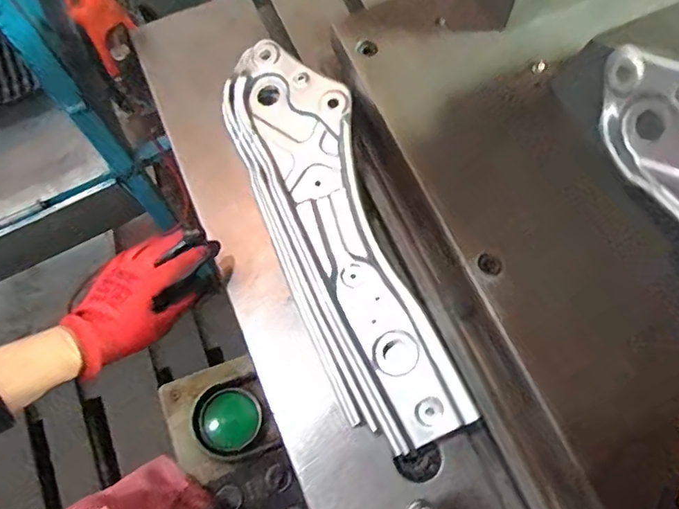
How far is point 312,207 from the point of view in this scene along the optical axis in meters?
0.54

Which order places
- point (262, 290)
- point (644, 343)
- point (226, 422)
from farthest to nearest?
point (226, 422) → point (262, 290) → point (644, 343)

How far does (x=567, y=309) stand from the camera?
48.8 centimetres

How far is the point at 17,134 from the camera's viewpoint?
97.1 cm

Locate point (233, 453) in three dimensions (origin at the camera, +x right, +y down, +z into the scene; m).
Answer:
(-0.124, 0.235, 0.625)

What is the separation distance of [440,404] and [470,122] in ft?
0.87

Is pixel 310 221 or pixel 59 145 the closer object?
pixel 310 221

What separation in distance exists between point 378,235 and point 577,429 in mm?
299

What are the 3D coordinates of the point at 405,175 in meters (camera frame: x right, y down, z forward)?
(0.072, -0.086, 0.576)

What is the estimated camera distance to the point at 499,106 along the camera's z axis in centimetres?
50.4

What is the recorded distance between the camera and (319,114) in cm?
55.4

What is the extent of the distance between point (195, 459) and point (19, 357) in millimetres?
262

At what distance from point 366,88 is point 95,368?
36.5cm

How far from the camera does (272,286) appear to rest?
575 millimetres

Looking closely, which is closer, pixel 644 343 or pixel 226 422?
pixel 644 343

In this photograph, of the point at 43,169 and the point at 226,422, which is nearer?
the point at 226,422

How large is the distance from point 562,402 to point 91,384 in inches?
54.18

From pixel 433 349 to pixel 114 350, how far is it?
11.33 inches

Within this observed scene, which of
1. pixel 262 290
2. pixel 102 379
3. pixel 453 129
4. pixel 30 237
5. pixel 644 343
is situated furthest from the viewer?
pixel 102 379

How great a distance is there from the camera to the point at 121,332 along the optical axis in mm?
473

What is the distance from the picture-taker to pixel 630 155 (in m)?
0.43

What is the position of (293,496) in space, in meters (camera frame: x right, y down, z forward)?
(-0.054, 0.282, 0.618)

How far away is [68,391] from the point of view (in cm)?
146.8
